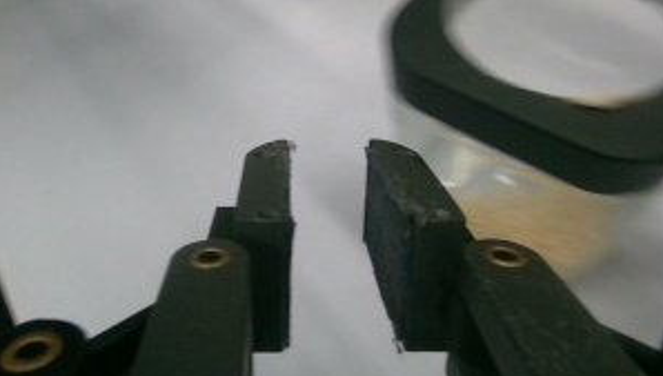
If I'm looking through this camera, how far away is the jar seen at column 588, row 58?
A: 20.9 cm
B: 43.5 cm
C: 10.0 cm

A

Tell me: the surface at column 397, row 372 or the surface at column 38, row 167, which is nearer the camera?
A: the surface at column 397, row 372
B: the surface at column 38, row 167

A

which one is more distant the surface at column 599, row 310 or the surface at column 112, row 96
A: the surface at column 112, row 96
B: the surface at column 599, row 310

A

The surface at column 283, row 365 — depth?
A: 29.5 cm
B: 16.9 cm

B

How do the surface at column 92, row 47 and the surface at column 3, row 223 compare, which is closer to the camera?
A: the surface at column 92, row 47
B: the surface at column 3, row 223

B

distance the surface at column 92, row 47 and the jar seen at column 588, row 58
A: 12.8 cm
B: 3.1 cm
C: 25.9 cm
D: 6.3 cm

C

